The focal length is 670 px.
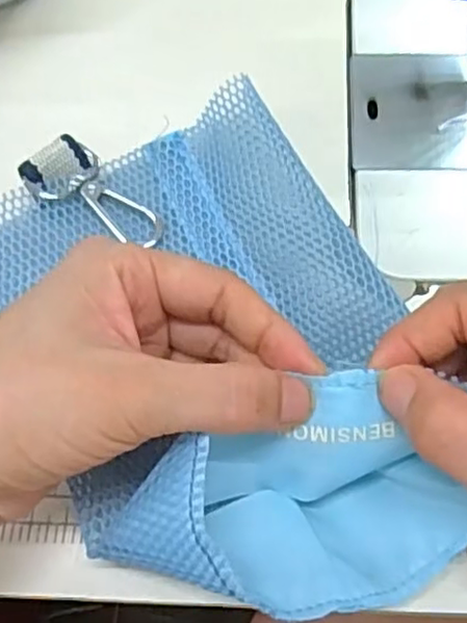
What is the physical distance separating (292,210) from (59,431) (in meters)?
0.14

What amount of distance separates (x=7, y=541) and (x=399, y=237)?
0.19m

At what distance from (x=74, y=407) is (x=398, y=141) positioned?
191 millimetres

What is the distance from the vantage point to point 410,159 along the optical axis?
0.959ft

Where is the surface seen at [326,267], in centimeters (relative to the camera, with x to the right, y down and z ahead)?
(3.7, -1.8, 26.8)

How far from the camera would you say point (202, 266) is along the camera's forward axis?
0.741ft

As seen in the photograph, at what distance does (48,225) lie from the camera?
27.9cm

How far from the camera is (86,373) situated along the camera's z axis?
18.7cm

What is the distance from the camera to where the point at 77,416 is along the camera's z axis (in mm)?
184

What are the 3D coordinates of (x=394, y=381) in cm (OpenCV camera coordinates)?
(5.1, 2.2, 21.4)

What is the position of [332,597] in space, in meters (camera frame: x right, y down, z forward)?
(0.030, 0.086, 0.208)

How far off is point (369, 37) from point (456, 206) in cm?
9.8

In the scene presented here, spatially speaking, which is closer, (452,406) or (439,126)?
(452,406)

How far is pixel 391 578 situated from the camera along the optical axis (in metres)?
0.22

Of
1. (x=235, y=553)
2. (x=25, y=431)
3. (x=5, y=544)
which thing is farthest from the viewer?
(x=5, y=544)

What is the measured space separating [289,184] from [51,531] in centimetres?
16.0

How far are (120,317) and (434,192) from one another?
15.2cm

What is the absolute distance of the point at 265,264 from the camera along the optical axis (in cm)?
27.0

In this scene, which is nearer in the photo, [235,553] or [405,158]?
[235,553]

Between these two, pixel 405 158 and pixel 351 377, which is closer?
pixel 351 377

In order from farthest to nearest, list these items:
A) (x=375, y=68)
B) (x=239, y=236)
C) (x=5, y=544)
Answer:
(x=375, y=68) > (x=239, y=236) > (x=5, y=544)

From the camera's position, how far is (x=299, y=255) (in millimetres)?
269

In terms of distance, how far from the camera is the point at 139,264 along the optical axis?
0.22 metres
